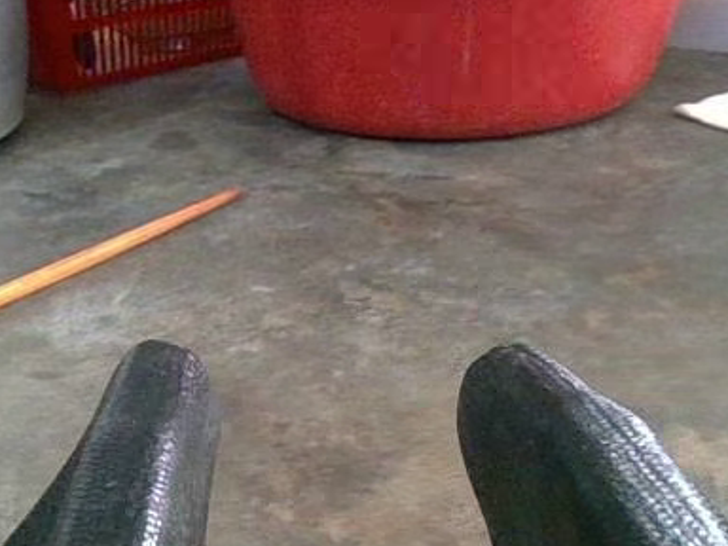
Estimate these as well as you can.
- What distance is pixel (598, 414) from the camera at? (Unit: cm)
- 7.9 cm
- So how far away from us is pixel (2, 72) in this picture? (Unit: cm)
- 36.7 cm
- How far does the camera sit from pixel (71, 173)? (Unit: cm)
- 35.4 cm
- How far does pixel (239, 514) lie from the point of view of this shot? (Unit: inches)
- 6.2 in
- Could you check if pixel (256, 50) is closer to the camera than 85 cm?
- Yes
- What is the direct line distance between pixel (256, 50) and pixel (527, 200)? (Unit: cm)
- 16.8 cm
